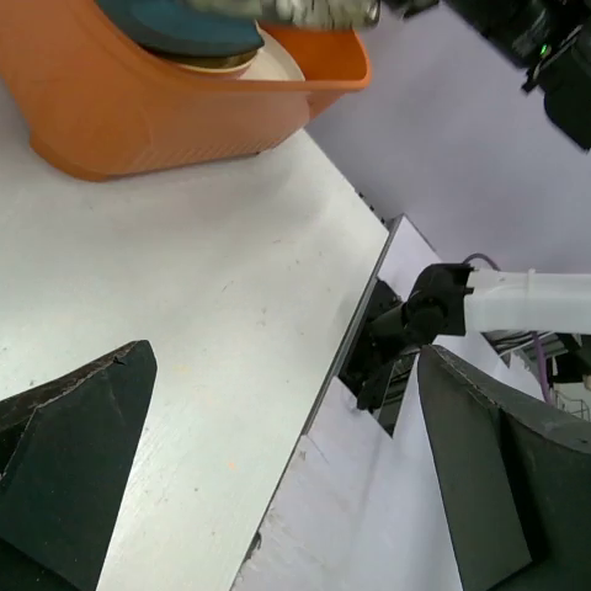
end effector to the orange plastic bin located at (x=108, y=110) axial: 0.26 m
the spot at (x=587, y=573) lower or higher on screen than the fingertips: lower
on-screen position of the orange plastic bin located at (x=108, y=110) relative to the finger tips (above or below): above
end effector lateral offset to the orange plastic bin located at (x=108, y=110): left 0.14 m
